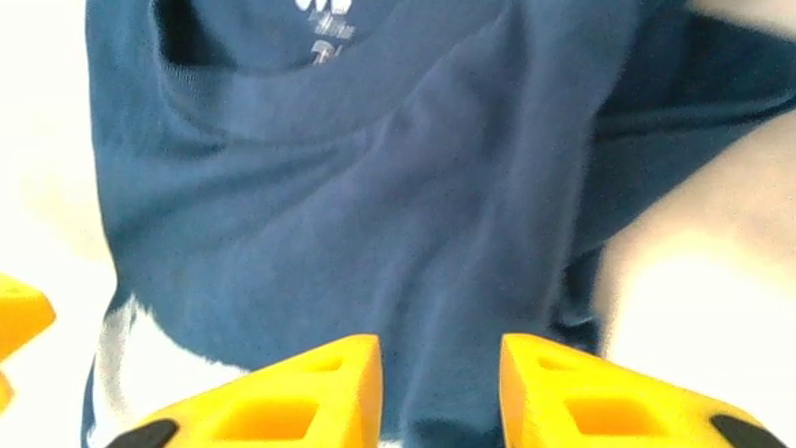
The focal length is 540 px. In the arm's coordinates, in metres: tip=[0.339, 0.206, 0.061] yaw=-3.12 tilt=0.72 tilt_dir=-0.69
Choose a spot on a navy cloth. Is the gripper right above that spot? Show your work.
Navy cloth: pixel (423, 189)
Spot straight below the gripper: (509, 320)
Error right in the image ≈ -0.024 m
Error up in the image ≈ 0.028 m
Image right, in the arm's axes = (cos(yaw), sin(yaw)) = (cos(-3.12), sin(-3.12)) = (-1.000, -0.022)
Image up, in the arm's axes = (-sin(yaw), cos(yaw)) = (0.022, -1.000)
Move = error right * image right + error up * image up = -0.024 * (-1.000, -0.022) + 0.028 * (0.022, -1.000) = (0.025, -0.027) m
Goal = tip + move = (0.339, 0.206) + (0.025, -0.027) = (0.364, 0.179) m
Distance to move = sqrt(0.025^2 + (-0.027)^2) = 0.037 m
Lined up (within 0.02 m)? 0.037 >= 0.02, so no
